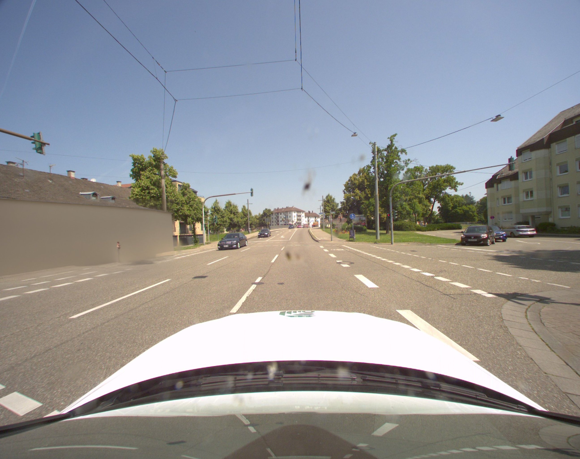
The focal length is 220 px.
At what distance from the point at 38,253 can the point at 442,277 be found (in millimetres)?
35678

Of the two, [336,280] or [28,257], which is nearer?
[336,280]

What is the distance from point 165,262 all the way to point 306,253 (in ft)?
27.6

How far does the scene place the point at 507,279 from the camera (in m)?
6.22

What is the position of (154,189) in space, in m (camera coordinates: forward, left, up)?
(24.01, 15.46, 4.21)

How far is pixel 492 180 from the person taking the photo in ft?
136

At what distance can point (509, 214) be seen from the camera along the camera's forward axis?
36700 millimetres

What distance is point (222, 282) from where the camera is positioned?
6.69 meters

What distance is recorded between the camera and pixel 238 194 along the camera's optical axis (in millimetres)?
24902

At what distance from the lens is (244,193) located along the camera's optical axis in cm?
2492

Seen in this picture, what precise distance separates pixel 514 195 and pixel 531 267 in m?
39.9

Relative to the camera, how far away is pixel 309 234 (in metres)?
41.5

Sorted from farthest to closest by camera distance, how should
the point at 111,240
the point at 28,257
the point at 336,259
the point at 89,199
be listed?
1. the point at 111,240
2. the point at 89,199
3. the point at 28,257
4. the point at 336,259

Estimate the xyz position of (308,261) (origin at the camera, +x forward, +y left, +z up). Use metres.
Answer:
(10.50, -0.69, -1.58)

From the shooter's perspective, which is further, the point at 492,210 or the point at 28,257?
the point at 492,210

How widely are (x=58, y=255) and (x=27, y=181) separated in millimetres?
9469

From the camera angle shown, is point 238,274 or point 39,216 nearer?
point 238,274

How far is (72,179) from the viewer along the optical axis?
1243 inches

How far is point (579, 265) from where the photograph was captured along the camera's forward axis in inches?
306

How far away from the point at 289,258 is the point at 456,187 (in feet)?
231

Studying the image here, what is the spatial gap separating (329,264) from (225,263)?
198 inches

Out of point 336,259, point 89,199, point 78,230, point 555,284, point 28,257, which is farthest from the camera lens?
point 89,199

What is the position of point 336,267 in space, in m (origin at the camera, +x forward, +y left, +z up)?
(8.71, -1.70, -1.55)
